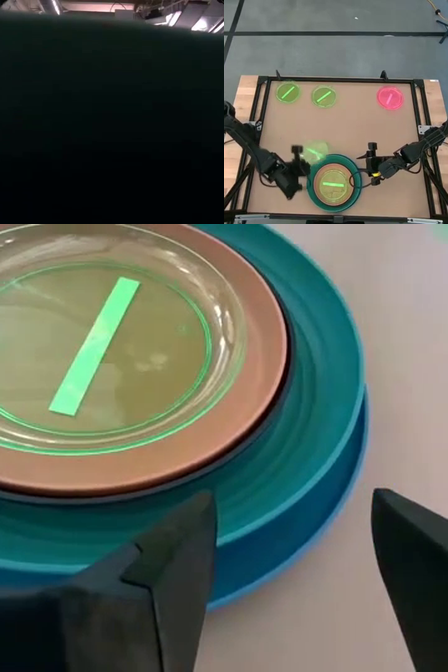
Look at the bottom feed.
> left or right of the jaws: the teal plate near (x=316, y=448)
right
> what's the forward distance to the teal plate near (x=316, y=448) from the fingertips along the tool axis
8.3cm
